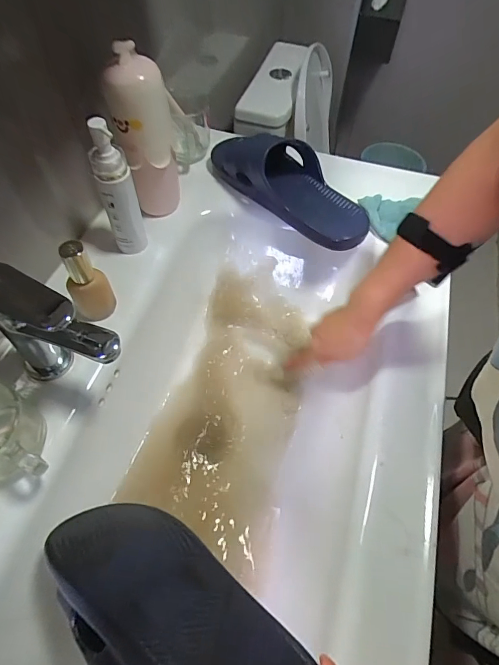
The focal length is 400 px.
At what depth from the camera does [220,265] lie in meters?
0.643

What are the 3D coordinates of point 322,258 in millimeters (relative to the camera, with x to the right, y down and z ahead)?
(114, -116, 624)

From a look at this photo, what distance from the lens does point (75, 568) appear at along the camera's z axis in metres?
0.331

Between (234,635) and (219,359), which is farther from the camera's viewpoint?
(219,359)

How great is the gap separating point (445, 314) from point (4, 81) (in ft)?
1.886

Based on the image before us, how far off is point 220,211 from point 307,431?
354 mm

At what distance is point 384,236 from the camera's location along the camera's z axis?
1.916ft

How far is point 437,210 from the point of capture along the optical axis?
0.359 metres

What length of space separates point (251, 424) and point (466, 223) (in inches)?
13.87

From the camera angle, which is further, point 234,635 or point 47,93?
point 47,93

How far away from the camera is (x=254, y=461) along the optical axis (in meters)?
0.524

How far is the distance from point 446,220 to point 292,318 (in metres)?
0.308

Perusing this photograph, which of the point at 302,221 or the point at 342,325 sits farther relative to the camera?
the point at 302,221

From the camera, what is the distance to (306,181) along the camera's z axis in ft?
2.029

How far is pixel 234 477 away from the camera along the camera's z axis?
0.511m

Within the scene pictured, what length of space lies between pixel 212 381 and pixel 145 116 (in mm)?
352

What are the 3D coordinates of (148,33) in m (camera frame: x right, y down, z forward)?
(-0.207, -0.612, 0.815)

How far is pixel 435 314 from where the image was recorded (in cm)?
48.8

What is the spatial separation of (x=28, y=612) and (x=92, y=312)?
315mm

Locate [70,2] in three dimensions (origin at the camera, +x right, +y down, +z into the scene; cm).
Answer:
(-22.8, -42.1, 50.7)

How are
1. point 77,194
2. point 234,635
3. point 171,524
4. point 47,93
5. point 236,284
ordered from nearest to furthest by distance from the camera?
point 234,635
point 171,524
point 47,93
point 77,194
point 236,284

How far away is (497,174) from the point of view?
326 mm

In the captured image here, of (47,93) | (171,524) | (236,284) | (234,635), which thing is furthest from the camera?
(236,284)
